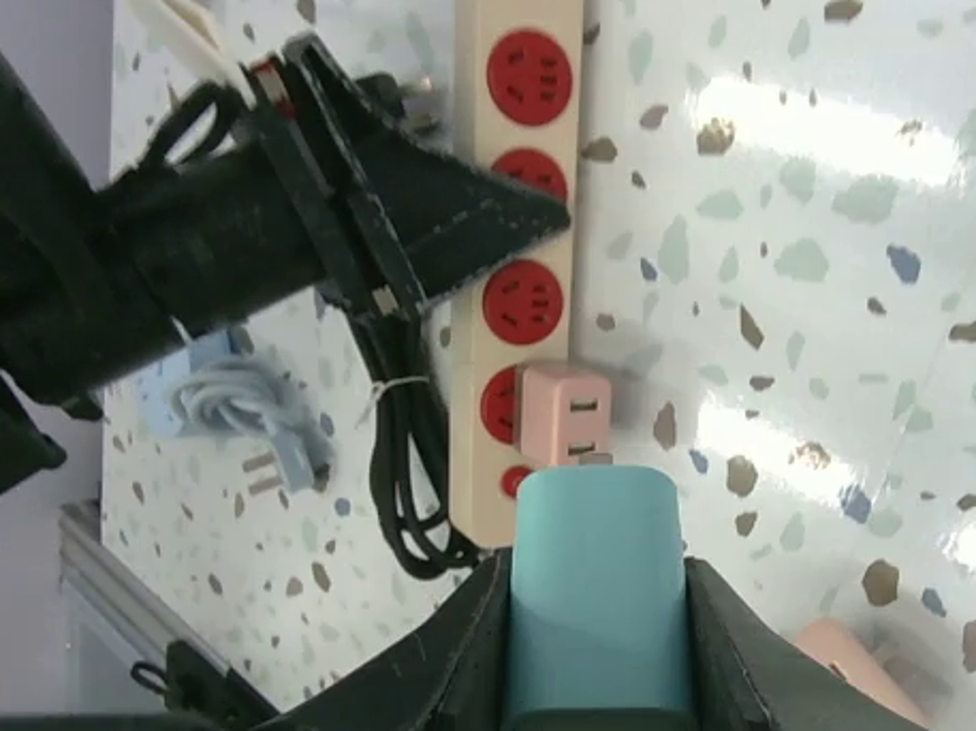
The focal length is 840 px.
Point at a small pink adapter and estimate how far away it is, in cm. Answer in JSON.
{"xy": [564, 411], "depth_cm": 33.7}
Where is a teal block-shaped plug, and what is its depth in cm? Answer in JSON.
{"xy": [592, 657], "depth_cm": 11.3}
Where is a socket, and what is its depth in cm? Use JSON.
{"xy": [530, 167], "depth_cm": 34.7}
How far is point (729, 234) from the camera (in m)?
0.337
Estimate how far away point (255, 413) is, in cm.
51.2
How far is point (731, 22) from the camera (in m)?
0.321
